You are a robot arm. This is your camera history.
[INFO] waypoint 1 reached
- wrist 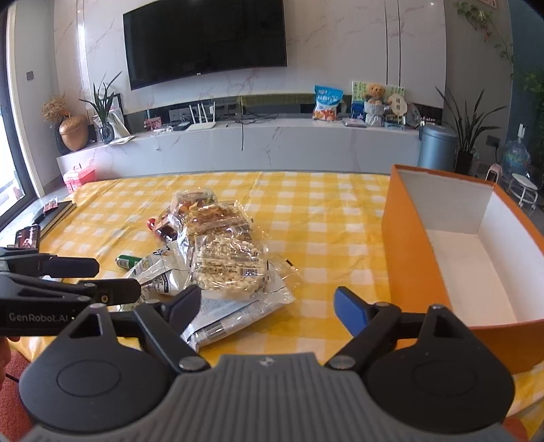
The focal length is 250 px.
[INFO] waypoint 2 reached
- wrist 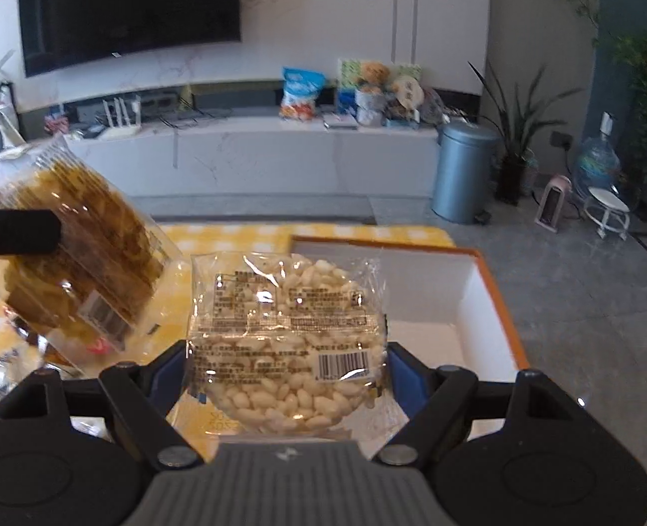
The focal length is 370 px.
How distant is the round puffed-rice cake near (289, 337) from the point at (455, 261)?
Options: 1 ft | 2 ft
1 ft
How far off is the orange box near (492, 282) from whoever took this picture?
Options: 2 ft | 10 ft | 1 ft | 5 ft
1 ft
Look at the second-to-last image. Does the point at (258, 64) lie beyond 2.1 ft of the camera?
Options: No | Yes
Yes
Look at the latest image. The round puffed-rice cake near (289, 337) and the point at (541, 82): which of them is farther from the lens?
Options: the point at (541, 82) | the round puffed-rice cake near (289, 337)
the point at (541, 82)
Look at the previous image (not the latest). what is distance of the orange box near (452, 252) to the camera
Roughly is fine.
1 ft
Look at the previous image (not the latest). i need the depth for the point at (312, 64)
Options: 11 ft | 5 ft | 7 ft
5 ft
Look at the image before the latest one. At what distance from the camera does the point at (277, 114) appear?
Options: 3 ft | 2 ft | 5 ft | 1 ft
5 ft
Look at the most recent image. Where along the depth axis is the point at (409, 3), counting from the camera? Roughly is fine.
5 ft
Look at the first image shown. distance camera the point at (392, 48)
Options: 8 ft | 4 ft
4 ft
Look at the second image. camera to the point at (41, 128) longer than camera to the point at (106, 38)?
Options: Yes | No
Yes
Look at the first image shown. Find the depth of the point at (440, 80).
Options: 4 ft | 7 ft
4 ft
